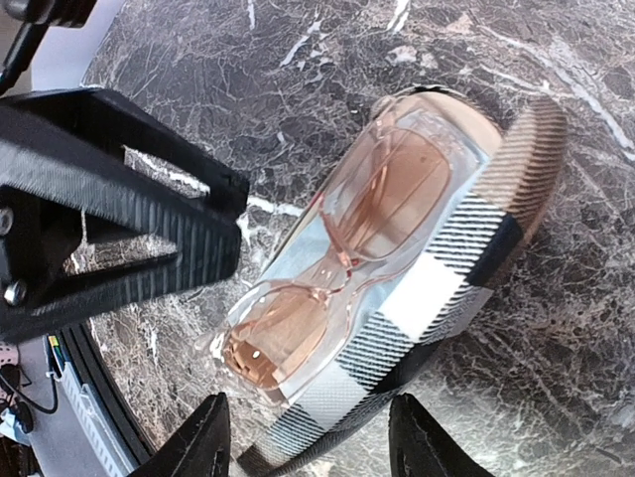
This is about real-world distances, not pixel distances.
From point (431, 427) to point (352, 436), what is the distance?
9.3 cm

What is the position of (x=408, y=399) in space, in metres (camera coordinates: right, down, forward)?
(0.028, 0.045, 0.085)

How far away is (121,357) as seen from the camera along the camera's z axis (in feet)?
0.84

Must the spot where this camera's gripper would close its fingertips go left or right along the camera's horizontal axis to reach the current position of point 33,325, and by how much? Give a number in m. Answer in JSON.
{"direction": "left", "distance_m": 0.074}

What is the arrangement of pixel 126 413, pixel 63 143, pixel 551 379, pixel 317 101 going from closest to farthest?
pixel 63 143 → pixel 551 379 → pixel 317 101 → pixel 126 413

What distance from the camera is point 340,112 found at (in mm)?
171

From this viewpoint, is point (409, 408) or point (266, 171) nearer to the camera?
point (409, 408)

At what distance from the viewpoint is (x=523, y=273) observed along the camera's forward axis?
0.391 ft

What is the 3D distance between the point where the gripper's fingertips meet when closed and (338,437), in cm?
1.6

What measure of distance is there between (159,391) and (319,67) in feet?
0.82

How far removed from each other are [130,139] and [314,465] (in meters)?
0.18

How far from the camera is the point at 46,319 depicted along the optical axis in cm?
7.0

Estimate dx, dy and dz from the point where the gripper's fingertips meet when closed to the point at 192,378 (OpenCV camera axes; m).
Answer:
(-0.078, 0.041, 0.113)

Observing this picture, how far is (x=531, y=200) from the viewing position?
6.4cm

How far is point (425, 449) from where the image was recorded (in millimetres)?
64

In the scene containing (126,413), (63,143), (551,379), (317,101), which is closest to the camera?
(63,143)

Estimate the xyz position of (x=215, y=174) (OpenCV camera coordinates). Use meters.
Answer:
(-0.034, -0.024, 0.120)

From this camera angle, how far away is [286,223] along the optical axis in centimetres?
18.1

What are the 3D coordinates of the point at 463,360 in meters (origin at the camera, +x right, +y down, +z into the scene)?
(0.066, 0.051, 0.127)

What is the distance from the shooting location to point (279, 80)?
19.5 cm

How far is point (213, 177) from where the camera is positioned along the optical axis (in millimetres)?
120

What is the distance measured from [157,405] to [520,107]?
0.30 meters

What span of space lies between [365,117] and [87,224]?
0.461 ft

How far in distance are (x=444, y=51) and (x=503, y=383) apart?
0.515ft

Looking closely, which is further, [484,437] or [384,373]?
[484,437]

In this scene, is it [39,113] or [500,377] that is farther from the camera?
[500,377]

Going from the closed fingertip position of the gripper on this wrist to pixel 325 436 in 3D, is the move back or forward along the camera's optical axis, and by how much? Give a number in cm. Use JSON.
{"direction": "back", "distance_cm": 1.8}
